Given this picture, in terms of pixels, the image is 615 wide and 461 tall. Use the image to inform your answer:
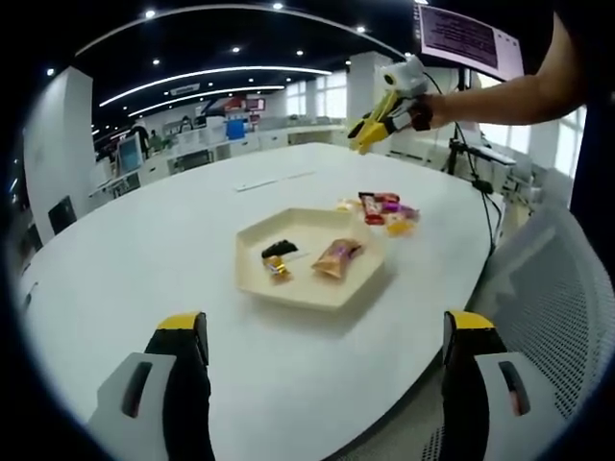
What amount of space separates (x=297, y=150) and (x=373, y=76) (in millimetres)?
3879

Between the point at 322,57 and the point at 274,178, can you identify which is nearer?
the point at 274,178

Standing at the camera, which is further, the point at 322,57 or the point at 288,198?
the point at 322,57

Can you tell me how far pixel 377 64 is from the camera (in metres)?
3.185

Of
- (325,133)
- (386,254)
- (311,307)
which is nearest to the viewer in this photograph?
(311,307)

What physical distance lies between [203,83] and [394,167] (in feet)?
21.127

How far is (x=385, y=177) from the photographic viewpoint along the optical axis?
64.0 cm

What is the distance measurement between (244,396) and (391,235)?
0.324 m

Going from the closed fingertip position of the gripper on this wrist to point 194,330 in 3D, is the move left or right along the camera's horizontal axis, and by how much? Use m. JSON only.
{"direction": "left", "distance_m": 0.059}

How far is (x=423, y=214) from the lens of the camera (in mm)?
413

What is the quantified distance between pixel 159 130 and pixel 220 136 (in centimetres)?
471.2

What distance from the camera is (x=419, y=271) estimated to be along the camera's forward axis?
0.865 ft

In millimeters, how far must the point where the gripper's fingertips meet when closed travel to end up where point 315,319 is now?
95

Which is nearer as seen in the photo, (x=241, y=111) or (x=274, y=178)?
(x=274, y=178)

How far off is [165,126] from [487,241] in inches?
287.85

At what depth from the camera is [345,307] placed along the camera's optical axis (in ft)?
0.706

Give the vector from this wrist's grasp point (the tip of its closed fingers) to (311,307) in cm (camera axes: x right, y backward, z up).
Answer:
(-0.6, -8.2, -3.3)

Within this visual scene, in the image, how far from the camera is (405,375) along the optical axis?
0.142 meters

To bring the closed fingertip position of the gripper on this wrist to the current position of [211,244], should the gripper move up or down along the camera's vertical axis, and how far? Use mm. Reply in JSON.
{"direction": "up", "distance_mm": 25}

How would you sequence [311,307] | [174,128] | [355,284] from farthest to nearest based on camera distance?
[174,128], [355,284], [311,307]

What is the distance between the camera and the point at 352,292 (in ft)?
0.722

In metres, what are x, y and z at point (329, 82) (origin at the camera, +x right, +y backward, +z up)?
(0.287, -4.870, 4.396)

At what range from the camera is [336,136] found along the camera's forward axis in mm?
3216

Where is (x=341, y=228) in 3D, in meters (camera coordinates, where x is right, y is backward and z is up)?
(0.038, -0.348, 0.003)

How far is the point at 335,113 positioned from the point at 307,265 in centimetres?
595.4

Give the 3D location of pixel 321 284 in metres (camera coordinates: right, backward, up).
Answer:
(0.002, -0.245, -0.068)

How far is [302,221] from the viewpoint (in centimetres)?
36.1
